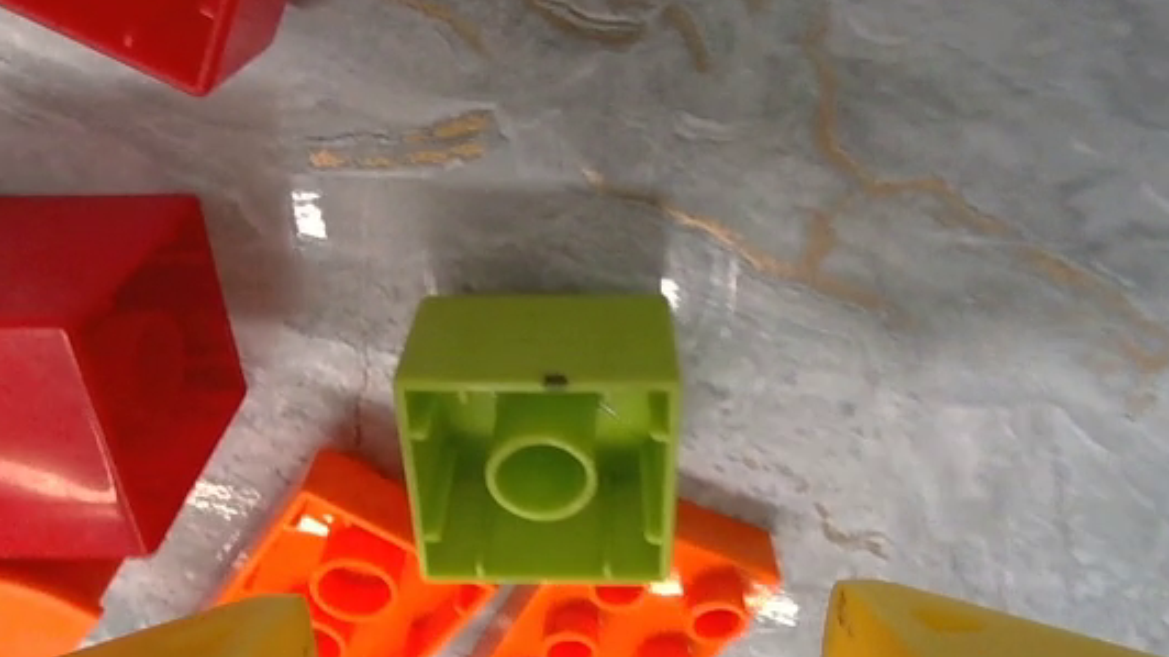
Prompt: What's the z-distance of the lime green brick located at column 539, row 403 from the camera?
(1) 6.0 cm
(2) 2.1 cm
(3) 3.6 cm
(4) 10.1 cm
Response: 4

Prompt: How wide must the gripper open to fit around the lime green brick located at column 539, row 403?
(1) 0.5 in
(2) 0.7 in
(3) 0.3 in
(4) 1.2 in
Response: 4

